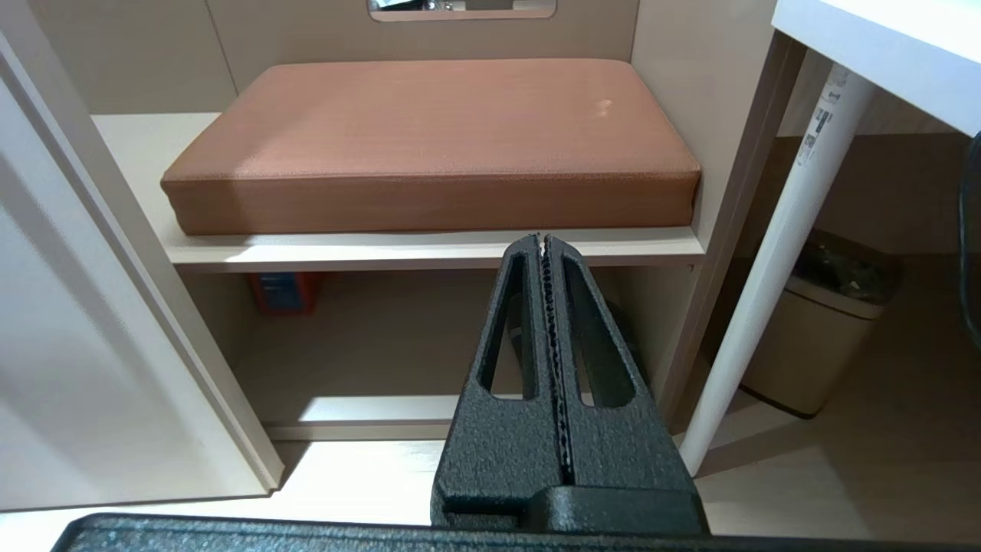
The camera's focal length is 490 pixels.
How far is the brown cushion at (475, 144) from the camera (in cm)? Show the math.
Real span ~ 67.3 cm
Opposite edges: (186, 150), (682, 141)
Span in the image = sqrt((682 - 186)**2 + (150 - 141)**2) = 496 px
Depth = focal length * real span / span in the image = 490 * 67.3 / 496 = 66.5 cm
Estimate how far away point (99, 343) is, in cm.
57.6
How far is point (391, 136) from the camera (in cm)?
67.4
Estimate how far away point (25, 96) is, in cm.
40.4
